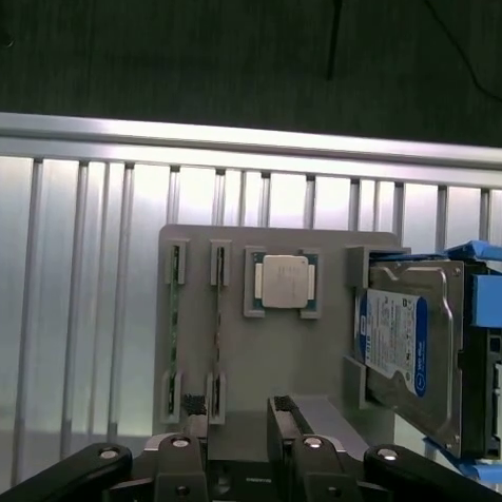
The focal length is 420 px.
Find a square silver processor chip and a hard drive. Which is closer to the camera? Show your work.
Square silver processor chip: at (284, 272), depth ≈ 34.1 cm
Hard drive: at (433, 362), depth ≈ 23.0 cm
Compare the depths: 23.0 < 34.1
Closer to the camera: hard drive
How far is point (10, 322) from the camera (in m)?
0.353
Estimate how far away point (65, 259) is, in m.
0.357
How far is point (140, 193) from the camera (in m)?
0.361
